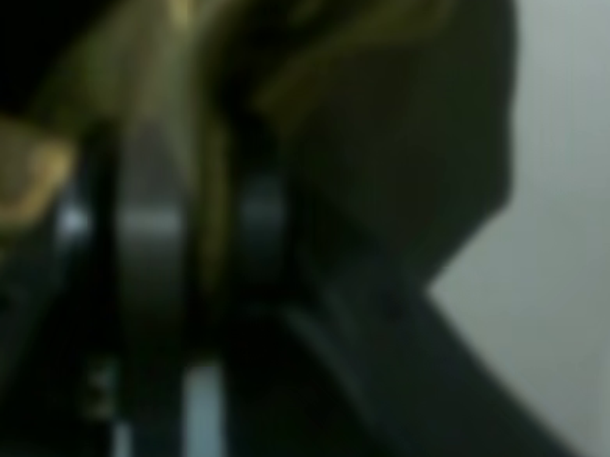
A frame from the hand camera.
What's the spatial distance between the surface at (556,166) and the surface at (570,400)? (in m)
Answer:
0.033 metres
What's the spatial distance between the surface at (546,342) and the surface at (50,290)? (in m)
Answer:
0.075 metres
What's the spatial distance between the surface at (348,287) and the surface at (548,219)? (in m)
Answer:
0.054 metres
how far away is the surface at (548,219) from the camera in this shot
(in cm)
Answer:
13.0 centimetres
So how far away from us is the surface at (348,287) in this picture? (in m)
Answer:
0.086 metres
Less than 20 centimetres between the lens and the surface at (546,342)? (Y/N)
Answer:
Y
